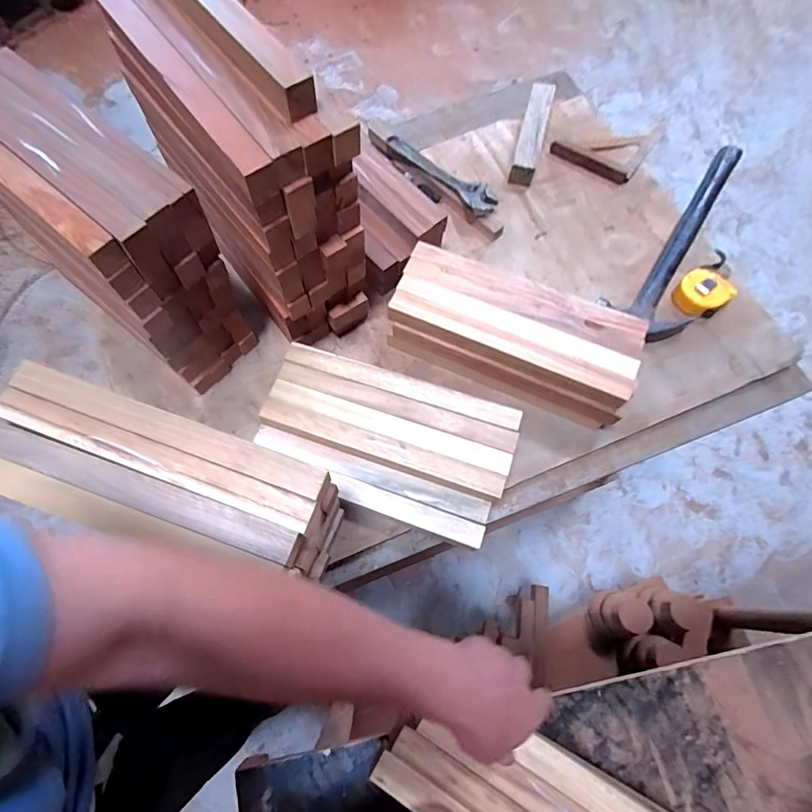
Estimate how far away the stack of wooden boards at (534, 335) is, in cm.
59.9
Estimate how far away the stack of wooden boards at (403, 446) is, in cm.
57.7
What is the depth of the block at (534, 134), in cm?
74.6
